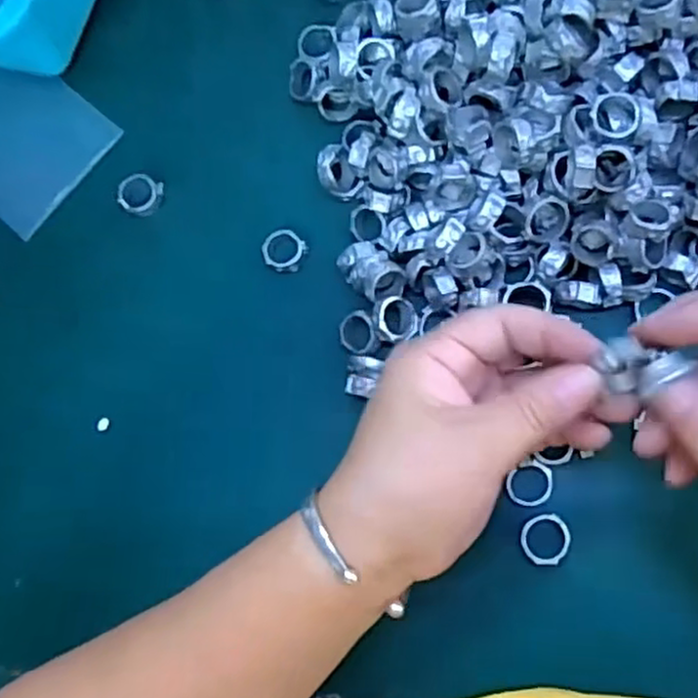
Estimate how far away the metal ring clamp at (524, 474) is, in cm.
32.8
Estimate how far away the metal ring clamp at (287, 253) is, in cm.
36.4
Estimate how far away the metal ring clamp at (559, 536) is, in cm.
32.4
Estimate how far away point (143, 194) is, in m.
0.369
